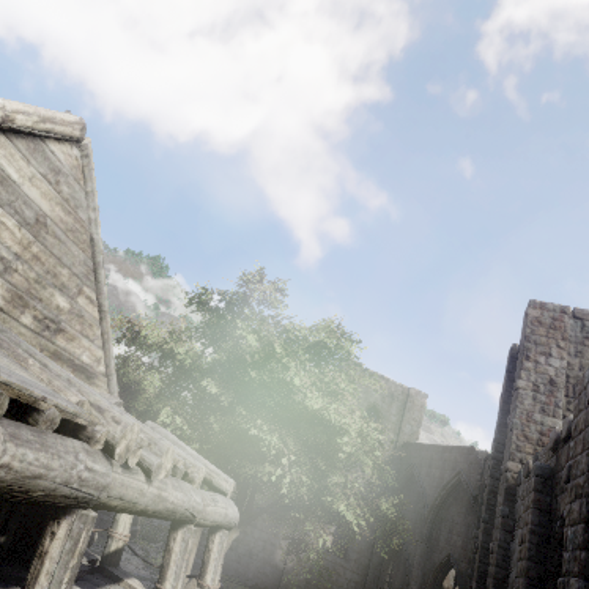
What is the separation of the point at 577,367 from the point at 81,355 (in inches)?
642

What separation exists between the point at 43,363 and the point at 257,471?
11.3m

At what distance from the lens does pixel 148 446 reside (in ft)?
22.8

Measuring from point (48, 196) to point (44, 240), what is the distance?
0.64m

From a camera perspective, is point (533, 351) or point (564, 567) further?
point (533, 351)

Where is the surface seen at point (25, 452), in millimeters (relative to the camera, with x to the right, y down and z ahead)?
(-2146, 1236, 3983)

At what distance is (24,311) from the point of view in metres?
6.92

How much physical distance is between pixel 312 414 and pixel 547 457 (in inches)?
256

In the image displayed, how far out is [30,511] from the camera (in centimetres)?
956

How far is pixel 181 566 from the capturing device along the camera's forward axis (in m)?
8.60

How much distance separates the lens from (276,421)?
1662 centimetres

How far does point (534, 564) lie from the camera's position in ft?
37.4

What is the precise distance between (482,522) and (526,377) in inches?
253

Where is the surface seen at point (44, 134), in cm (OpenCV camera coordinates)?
(-336, -215, 629)

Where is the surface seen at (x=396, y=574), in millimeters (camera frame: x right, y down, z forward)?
(5264, 14889, 29796)

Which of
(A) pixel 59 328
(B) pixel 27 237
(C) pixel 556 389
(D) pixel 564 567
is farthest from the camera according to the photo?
(C) pixel 556 389

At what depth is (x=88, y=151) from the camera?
7173mm

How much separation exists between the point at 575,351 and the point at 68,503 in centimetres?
1791

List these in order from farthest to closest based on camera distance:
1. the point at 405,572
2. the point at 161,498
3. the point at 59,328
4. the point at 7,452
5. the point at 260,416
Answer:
1. the point at 405,572
2. the point at 260,416
3. the point at 59,328
4. the point at 161,498
5. the point at 7,452

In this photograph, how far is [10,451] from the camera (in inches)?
150

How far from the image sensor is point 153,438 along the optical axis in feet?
23.3

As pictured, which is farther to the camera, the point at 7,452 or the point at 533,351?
the point at 533,351

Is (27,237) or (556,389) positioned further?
(556,389)
